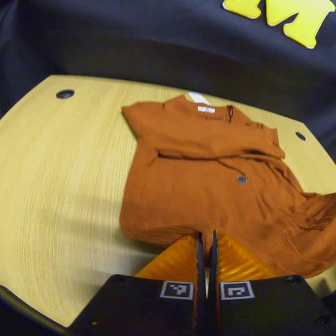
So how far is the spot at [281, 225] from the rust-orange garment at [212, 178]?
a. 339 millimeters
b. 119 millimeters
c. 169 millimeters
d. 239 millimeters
c
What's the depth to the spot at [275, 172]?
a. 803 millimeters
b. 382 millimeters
b
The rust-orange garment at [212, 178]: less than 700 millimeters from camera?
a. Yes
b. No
a
